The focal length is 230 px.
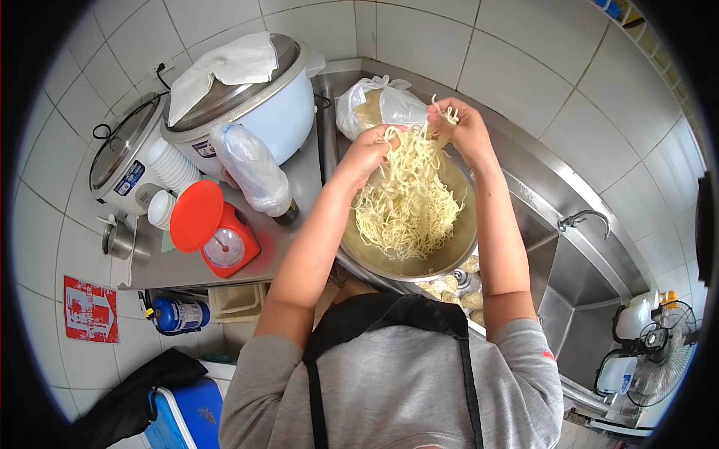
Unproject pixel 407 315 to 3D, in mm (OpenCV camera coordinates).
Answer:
(61, 119, 300)

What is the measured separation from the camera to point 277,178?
401 mm

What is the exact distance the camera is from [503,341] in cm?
24.0

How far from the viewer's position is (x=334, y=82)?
74.3cm

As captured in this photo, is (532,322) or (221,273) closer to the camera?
(532,322)

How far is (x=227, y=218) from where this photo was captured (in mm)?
484

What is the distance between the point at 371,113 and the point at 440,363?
70.3 centimetres

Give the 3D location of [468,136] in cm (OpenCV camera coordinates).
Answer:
(14.4, -12.7, 27.1)

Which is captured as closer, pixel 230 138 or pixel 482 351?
pixel 482 351

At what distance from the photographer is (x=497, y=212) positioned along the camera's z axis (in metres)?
0.288

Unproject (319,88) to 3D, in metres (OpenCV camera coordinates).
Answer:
(-0.169, -0.544, 0.747)

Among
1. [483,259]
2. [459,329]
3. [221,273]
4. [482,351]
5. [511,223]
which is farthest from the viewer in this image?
[221,273]

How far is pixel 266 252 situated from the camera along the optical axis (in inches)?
21.26

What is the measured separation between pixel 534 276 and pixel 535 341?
0.686m

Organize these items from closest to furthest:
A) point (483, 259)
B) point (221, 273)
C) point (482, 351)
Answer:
point (482, 351), point (483, 259), point (221, 273)

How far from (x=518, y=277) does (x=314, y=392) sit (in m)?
0.322

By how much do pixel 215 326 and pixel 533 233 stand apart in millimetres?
1759

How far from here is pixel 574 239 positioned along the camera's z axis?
21.92 inches

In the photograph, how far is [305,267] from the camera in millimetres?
311

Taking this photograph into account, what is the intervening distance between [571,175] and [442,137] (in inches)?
20.94

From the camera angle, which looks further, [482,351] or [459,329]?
[459,329]

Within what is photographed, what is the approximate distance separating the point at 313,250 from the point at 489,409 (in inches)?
11.63

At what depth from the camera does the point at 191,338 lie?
924 millimetres
